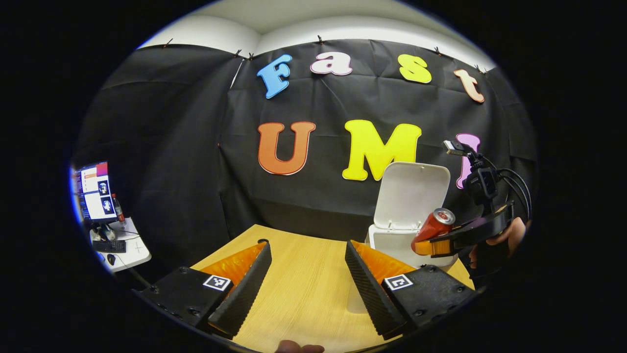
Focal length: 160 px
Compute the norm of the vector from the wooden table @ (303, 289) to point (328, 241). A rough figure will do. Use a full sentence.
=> Measured point to point, the wooden table @ (303, 289) and point (328, 241) are 12 in apart.
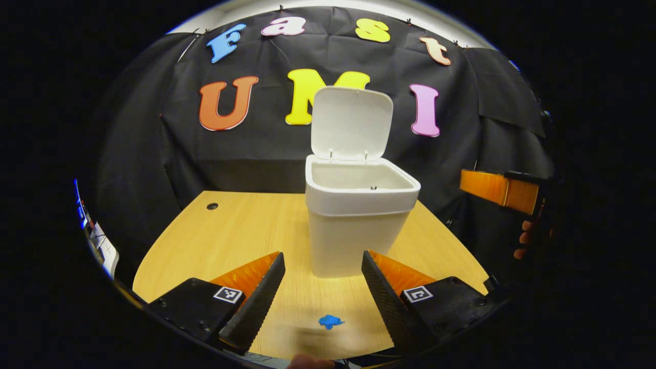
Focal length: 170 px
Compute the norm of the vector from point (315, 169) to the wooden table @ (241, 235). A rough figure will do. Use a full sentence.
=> Measured point to point, point (315, 169) and the wooden table @ (241, 235) are 11 in apart.
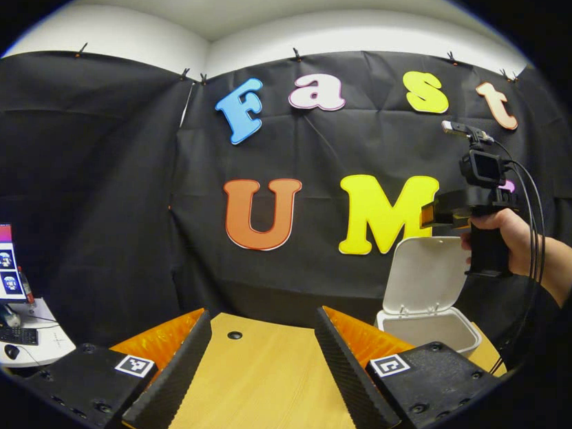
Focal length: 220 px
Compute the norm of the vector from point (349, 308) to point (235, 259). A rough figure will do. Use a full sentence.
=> Measured point to point, point (349, 308) and point (235, 259) are 18 in apart.
